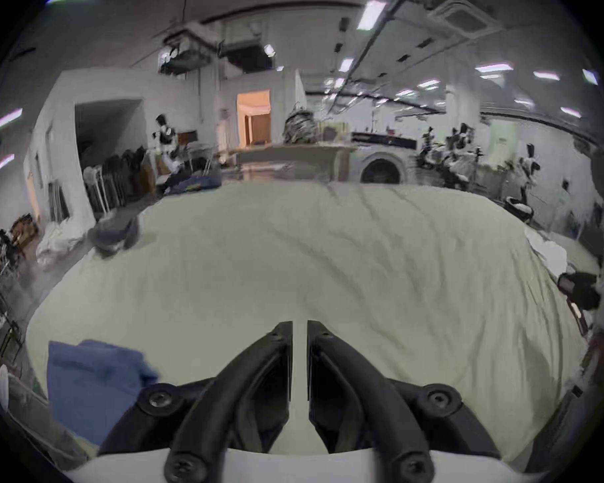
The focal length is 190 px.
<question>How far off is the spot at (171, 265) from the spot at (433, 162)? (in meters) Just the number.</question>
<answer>7.20</answer>
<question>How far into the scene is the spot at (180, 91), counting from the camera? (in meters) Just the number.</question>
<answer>3.53</answer>
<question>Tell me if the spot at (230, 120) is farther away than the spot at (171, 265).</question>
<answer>yes</answer>
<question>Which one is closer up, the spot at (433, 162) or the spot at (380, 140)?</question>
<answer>spot at (380, 140)</answer>
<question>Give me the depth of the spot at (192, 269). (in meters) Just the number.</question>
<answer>0.34</answer>
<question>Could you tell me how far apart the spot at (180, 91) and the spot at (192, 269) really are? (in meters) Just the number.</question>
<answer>6.32</answer>
